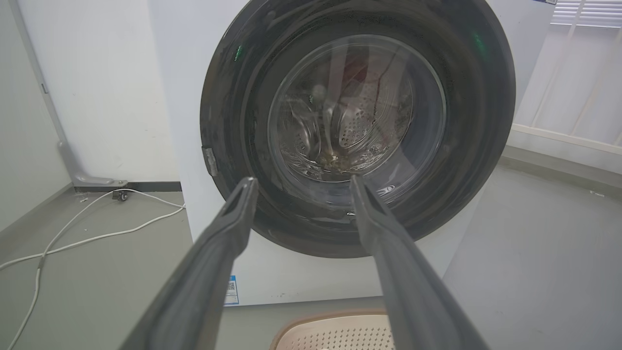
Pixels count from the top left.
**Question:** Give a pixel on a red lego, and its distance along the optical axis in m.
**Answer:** Not in frame.

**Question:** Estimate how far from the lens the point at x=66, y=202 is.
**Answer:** 1.042 m.

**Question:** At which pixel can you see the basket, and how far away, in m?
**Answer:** x=335, y=330, 0.491 m

